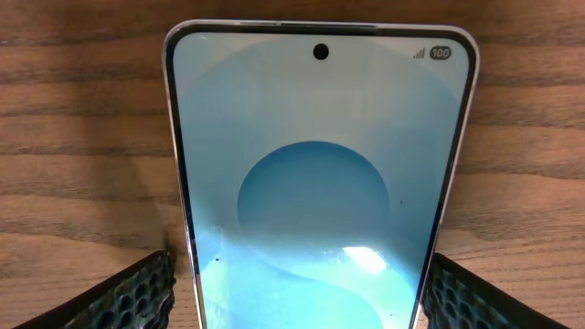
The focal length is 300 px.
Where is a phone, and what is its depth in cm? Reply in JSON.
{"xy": [320, 106], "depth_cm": 7.0}
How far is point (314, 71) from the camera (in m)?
0.068
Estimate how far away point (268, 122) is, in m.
0.071
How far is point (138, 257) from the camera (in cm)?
9.5
